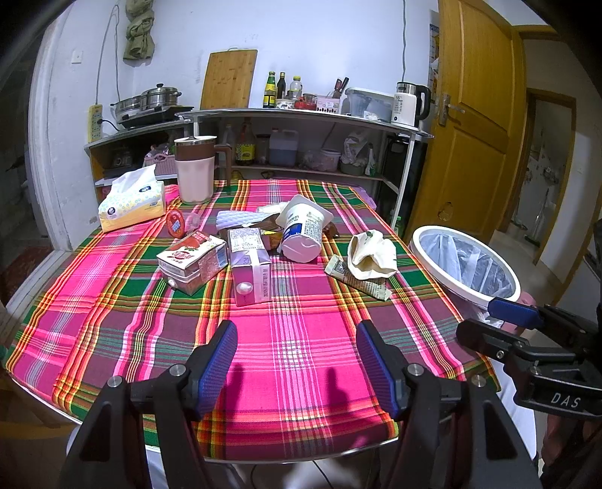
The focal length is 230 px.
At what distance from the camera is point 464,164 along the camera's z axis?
0.968m

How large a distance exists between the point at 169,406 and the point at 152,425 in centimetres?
11.6

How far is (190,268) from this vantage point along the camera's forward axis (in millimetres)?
220

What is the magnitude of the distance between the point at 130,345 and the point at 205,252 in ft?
0.423

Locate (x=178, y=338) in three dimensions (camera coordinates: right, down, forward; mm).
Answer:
(-110, 69, 184)

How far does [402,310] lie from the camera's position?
0.784 ft

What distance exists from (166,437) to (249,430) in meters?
0.109

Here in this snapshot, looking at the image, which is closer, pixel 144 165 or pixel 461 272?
pixel 461 272

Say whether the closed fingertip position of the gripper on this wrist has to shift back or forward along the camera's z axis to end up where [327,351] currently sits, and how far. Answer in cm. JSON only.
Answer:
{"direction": "forward", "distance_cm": 6.1}

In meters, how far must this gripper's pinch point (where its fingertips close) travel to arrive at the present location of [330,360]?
0.077

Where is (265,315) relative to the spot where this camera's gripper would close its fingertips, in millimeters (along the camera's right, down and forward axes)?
(-32, 16, 90)

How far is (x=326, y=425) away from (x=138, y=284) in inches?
9.97

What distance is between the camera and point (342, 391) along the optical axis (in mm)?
160

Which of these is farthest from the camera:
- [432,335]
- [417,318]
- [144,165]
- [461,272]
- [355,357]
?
[144,165]

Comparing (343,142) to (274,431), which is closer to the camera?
(274,431)

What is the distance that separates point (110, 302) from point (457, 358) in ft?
1.271

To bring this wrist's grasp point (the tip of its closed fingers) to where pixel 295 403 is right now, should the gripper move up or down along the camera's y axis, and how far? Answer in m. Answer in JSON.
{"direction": "down", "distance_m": 0.070}

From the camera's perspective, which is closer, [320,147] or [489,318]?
[489,318]

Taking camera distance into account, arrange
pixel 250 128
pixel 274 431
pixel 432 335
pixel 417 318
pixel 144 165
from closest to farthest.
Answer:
pixel 274 431
pixel 432 335
pixel 417 318
pixel 144 165
pixel 250 128

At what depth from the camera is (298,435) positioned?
128 mm

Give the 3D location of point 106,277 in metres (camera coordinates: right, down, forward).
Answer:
(-0.258, 0.020, 0.230)

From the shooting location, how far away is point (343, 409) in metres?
0.147

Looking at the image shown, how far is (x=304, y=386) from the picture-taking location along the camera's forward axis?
162mm

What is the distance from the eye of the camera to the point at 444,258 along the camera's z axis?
0.449 metres

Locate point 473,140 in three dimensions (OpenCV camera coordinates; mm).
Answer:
(984, -685, 880)

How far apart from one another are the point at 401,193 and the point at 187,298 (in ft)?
3.612

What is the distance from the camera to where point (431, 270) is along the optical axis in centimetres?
30.5
